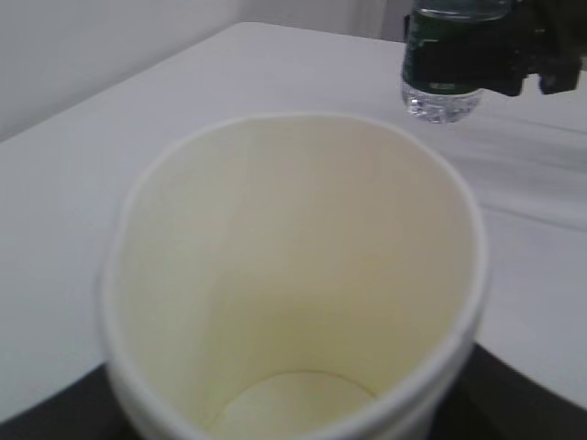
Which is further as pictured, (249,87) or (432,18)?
(249,87)

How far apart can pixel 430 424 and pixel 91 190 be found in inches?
13.09

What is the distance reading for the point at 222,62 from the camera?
1.977 ft

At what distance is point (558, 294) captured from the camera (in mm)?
278

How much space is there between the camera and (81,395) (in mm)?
73

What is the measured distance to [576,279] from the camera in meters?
0.29

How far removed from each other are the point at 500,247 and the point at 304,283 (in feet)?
0.74

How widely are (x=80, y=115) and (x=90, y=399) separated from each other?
1.466 feet

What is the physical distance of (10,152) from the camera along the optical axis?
40.0cm

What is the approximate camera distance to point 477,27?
299 mm

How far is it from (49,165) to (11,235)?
0.300 feet

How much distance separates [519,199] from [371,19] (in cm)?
134.9

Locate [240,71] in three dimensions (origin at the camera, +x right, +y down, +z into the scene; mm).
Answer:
(-68, -173, 582)

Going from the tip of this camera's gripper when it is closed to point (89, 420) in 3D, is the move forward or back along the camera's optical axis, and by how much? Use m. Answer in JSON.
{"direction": "back", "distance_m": 0.055}

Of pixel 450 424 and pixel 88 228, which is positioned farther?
pixel 88 228

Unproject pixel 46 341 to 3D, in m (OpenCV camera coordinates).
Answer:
(-0.131, 0.072, 0.241)

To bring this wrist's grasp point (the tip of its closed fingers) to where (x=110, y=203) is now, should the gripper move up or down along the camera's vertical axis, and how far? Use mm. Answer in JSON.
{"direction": "up", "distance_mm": 33}

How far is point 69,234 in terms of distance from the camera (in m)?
0.31

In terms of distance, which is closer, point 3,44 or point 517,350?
point 517,350

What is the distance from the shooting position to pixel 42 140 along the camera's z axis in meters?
0.42

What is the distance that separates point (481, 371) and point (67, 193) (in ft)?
1.13

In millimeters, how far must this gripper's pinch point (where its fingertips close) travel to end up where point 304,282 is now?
15

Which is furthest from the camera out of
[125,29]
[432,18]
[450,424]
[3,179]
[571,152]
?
[125,29]

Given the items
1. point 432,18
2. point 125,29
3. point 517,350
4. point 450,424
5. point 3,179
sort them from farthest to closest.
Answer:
point 125,29, point 3,179, point 432,18, point 517,350, point 450,424

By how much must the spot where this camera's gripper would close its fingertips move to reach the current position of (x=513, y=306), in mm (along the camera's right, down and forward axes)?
(127, 28, 148)

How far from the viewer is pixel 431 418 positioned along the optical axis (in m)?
0.09

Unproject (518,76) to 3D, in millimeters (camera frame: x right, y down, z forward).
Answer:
(152, -87, 308)
